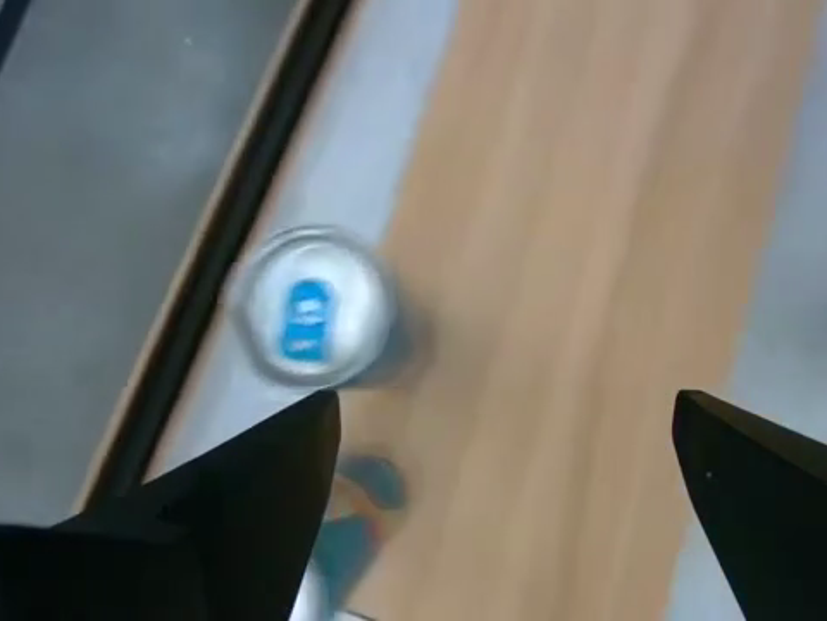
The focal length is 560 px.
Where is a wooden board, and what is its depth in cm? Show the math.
Pixel: (579, 223)
Endpoints: (385, 253), (732, 347)
Size in the image = √((732 - 385)² + (347 - 253)²) = 360 px
Actual size ≈ 18.9 cm
Depth = focal length · actual size / size in the image = 560 · 18.9 / 360 = 29.4 cm
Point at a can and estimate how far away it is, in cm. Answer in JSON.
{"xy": [319, 316], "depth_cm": 16.9}
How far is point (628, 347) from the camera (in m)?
0.292
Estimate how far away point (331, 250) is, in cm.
17.0
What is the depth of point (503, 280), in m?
0.302
